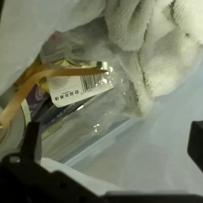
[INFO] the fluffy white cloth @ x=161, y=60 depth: 10.3 in
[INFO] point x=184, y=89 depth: 11.8 in
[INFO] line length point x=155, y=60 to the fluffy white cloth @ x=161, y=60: 0.2 in
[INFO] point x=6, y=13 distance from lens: 4.0 in
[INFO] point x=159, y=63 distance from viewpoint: 10.3 in
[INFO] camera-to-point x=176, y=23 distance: 9.5 in
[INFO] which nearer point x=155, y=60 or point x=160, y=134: point x=155, y=60
